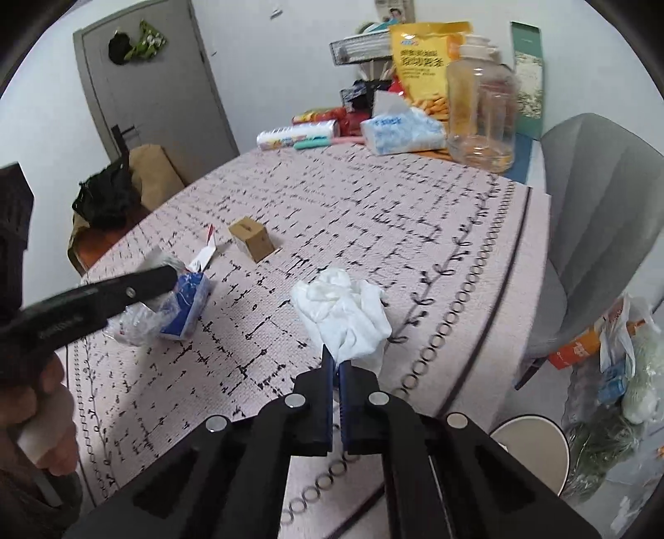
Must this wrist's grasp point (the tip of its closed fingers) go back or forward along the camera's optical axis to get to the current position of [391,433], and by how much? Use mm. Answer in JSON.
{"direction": "back", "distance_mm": 68}

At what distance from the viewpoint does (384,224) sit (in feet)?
0.86

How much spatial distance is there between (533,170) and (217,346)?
0.55 metres

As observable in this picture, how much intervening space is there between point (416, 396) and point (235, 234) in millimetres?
223

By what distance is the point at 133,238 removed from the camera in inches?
16.03

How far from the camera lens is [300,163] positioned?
0.43 m

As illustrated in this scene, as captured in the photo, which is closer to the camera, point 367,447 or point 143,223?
point 367,447

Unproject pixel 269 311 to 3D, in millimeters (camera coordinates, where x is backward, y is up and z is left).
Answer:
(-210, -23, 53)

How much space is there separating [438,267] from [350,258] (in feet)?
0.27

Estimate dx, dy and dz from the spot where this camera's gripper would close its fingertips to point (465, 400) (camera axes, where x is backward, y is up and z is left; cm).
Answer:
(-0.3, -3.7, -8.3)

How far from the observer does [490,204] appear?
260 mm

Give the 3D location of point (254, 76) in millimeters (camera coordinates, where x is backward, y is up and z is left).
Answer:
(-1040, 1185, 445)

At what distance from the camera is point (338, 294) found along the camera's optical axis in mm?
123

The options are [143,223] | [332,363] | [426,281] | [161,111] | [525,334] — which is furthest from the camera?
[161,111]

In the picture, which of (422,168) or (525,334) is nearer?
(525,334)

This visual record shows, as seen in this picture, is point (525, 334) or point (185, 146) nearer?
point (525, 334)

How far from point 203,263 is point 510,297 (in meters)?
0.31

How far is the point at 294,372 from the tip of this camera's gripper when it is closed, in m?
0.05

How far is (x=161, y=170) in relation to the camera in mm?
598

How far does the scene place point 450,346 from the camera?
0.523ft

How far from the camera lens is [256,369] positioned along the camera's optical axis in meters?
0.17

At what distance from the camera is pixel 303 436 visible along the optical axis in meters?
0.07

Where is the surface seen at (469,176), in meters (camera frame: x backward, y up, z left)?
(-0.312, 0.159, -0.203)

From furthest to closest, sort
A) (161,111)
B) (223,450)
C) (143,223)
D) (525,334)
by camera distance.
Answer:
(161,111)
(143,223)
(525,334)
(223,450)

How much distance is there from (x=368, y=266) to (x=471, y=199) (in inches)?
6.84

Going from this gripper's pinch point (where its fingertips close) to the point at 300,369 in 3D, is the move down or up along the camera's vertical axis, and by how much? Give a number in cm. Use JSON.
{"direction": "down", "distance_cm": 2.3}

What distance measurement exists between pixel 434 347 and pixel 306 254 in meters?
0.15
